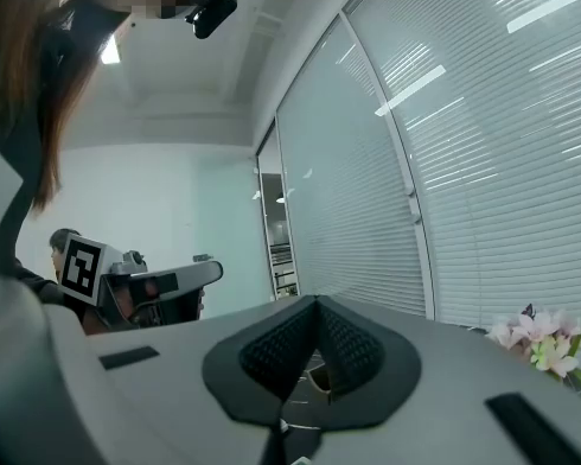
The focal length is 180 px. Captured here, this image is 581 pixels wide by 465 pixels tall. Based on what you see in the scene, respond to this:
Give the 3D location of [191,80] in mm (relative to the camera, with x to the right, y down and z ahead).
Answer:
(-1589, -2212, 1998)

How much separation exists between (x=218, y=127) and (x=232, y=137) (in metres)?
0.27

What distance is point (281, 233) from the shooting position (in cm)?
261.9

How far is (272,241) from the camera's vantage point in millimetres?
2547

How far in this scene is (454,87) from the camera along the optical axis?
11.84 inches

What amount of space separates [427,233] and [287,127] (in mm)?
1376

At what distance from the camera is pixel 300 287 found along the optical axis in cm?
154.2

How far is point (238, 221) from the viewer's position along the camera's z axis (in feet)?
7.63

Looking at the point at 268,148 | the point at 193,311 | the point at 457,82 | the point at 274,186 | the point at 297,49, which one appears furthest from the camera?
the point at 274,186

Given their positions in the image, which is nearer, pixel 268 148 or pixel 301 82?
pixel 301 82

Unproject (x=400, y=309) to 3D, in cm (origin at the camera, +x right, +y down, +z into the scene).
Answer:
(45.0, 33.8, 65.3)

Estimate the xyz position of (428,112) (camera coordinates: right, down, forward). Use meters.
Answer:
(0.457, -0.397, 0.409)

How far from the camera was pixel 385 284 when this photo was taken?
71.0 cm

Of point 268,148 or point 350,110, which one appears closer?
point 350,110

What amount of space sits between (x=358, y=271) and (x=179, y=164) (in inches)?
97.21

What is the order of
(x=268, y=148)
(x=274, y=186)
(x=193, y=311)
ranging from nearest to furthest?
1. (x=193, y=311)
2. (x=268, y=148)
3. (x=274, y=186)

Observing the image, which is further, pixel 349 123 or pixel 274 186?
pixel 274 186

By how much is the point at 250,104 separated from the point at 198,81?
91.2 cm

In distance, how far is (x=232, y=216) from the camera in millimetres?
2302

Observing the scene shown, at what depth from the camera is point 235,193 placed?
2333 mm

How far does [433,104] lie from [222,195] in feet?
7.66

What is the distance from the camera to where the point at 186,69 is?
1.80 meters

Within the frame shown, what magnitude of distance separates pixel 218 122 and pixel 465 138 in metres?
2.92
